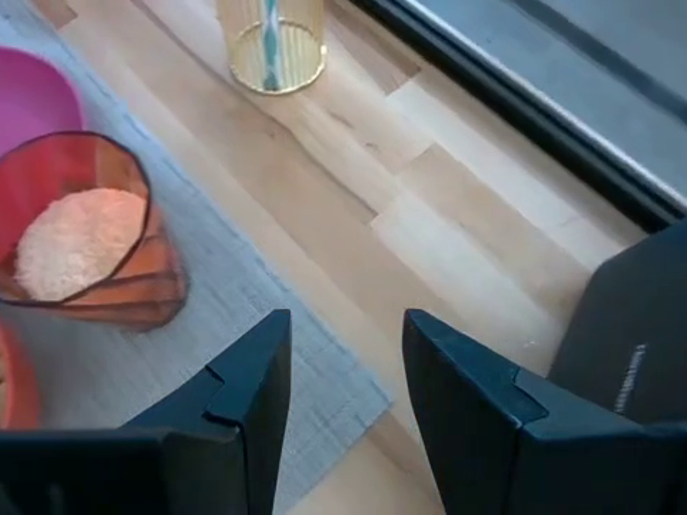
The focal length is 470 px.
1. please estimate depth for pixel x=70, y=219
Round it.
0.24m
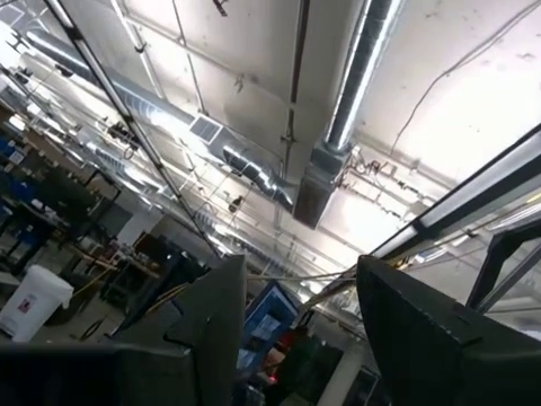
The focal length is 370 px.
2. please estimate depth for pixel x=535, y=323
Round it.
3.54m
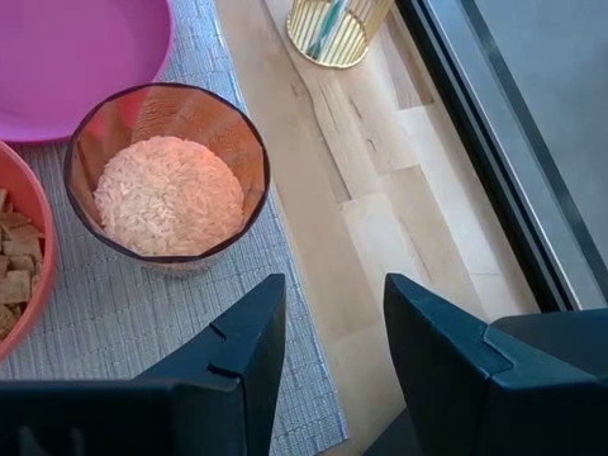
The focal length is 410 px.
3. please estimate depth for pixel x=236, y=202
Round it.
0.23m
